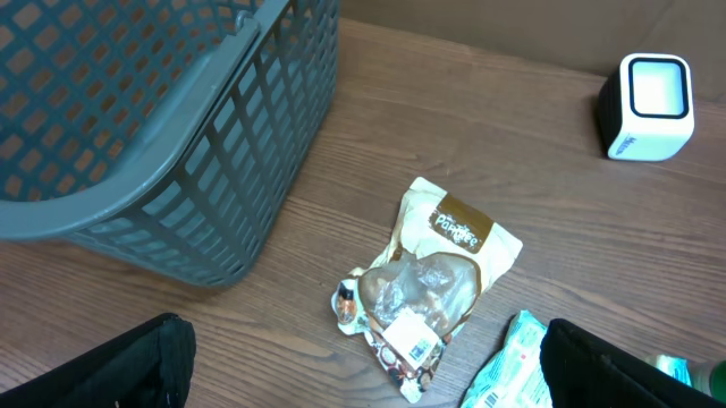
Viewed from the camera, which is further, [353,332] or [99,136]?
[99,136]

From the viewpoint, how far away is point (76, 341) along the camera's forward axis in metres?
0.410

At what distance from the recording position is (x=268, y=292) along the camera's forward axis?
431 millimetres

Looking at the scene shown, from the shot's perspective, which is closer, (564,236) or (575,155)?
(564,236)

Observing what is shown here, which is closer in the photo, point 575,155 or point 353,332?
point 353,332

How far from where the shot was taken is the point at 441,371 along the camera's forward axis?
39.0 cm

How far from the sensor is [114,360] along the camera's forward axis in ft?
0.227

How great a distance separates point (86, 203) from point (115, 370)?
0.542 feet

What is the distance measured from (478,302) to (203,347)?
0.312m

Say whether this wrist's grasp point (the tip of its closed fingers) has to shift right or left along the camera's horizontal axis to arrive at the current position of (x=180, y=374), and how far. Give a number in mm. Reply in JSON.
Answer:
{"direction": "left", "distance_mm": 47}

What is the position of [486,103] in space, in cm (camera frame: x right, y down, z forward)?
(18.8, -15.6, 56.7)

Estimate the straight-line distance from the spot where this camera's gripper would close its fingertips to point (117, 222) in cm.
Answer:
18.7

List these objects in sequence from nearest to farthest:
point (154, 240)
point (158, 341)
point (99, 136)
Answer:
point (158, 341) < point (154, 240) < point (99, 136)

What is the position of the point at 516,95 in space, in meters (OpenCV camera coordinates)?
(0.238, -0.171, 0.574)

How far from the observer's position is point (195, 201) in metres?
0.257

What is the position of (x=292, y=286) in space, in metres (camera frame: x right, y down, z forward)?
(-0.086, 0.096, 0.435)

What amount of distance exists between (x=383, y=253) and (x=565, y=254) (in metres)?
0.223

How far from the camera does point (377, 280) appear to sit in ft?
1.310

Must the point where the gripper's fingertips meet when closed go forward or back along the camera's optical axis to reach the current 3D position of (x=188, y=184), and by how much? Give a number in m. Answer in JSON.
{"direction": "forward", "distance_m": 0.147}

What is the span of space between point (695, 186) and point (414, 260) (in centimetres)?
40.8

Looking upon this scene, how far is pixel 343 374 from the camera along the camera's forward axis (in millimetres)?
390

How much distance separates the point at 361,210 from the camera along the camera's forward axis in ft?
1.582

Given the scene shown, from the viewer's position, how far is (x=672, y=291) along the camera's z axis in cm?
42.6

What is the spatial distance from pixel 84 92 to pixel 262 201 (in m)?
0.255

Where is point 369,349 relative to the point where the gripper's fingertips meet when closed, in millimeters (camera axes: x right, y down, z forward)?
(6, 124, 305)

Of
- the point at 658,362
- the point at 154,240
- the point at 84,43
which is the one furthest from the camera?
the point at 84,43

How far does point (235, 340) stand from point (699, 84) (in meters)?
0.746
